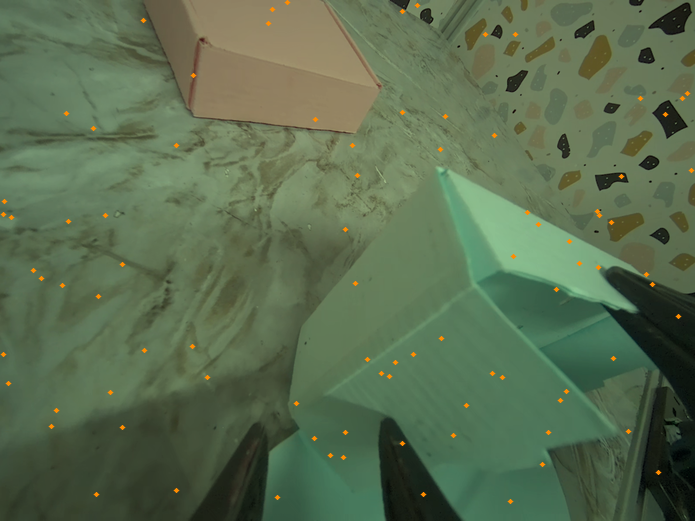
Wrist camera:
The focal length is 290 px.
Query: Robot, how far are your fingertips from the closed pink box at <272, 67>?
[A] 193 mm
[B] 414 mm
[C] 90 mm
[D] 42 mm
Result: A
